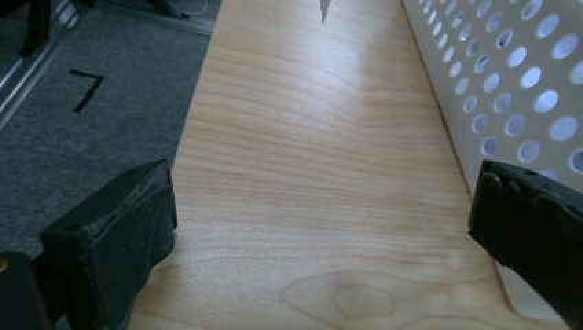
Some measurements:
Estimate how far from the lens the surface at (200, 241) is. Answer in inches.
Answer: 4.1 inches
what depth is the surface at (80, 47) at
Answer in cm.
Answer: 102.2 centimetres
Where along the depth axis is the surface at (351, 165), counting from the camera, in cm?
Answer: 14.4 centimetres
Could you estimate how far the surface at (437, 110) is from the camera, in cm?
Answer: 19.0 centimetres
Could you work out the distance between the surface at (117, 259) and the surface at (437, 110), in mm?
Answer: 190 millimetres
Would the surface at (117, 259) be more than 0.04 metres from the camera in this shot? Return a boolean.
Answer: true
